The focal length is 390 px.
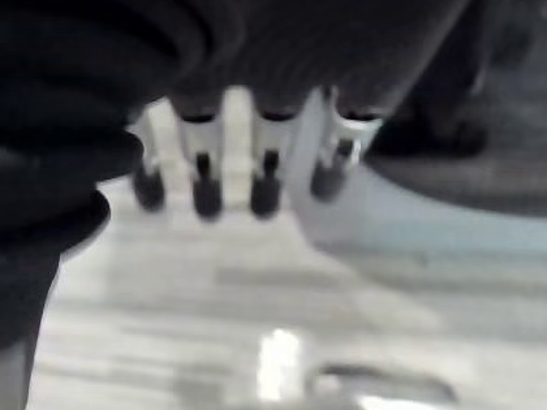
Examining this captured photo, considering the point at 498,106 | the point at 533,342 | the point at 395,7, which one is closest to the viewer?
the point at 395,7

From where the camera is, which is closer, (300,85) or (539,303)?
(300,85)

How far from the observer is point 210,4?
0.048 metres

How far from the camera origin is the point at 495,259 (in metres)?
0.186

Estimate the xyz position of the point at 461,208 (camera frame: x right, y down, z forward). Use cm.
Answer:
(7.0, 0.2, 15.3)

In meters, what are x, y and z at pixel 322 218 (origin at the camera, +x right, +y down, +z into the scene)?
(0.025, 0.007, 0.206)

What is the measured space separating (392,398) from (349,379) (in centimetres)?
2.2

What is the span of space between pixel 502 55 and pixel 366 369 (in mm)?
145

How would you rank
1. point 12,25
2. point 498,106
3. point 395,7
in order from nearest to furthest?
point 12,25 < point 395,7 < point 498,106

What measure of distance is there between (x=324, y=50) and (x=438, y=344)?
6.81 inches

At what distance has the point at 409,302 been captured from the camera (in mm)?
200

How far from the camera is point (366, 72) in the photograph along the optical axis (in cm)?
7.2

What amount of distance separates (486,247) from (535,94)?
0.059m

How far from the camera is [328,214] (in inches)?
7.50

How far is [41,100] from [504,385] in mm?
217

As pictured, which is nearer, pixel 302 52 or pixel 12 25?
pixel 12 25

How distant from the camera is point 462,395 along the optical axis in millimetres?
185

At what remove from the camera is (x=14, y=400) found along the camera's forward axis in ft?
0.194

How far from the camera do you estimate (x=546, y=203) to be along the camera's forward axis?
147 mm

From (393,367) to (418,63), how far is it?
0.537 ft

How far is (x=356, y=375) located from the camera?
197 mm

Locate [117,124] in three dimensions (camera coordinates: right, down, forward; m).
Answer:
(-0.020, -0.010, 0.050)
